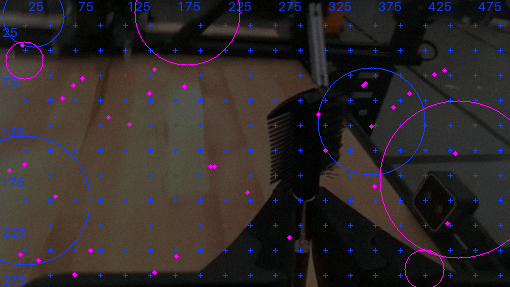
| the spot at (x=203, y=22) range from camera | 642 mm |
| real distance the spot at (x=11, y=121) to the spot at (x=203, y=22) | 349 mm |
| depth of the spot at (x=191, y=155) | 407 mm |
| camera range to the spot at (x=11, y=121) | 424 mm |
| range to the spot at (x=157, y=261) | 288 mm |
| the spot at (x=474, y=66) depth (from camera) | 3679 mm |
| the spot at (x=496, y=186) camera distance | 1906 mm |
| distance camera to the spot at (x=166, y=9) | 3639 mm |
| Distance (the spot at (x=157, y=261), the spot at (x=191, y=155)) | 145 mm |
